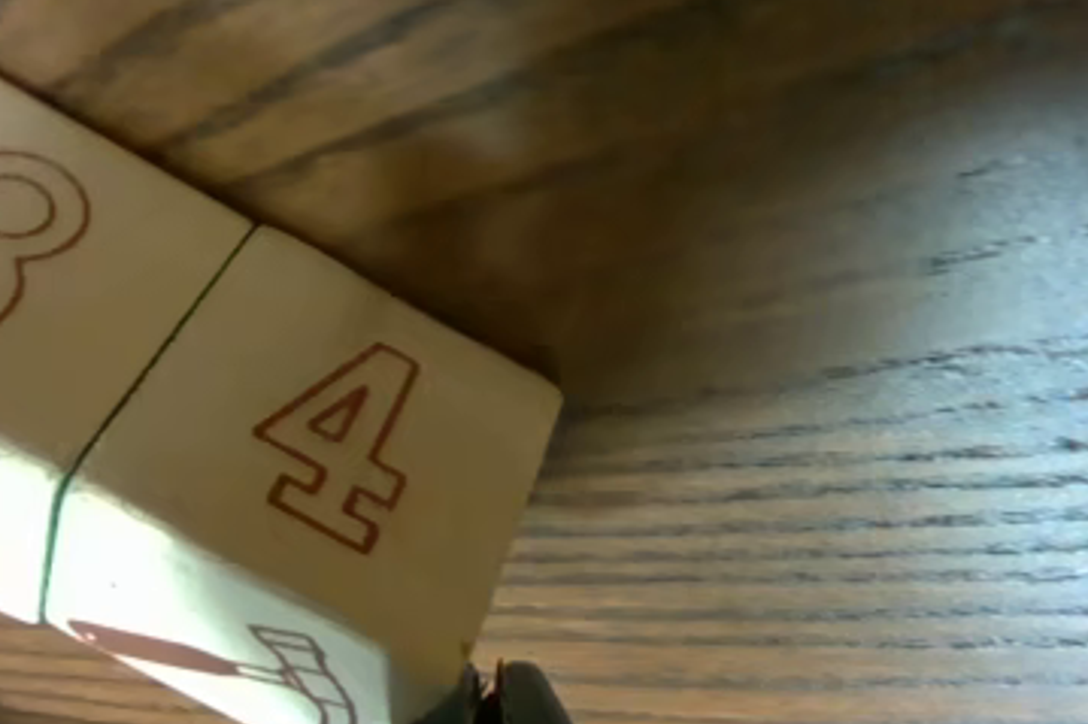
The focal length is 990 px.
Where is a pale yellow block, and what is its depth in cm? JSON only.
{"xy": [301, 483], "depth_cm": 7.4}
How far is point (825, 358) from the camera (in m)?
0.077
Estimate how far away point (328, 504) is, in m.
0.074
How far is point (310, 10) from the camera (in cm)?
7.0
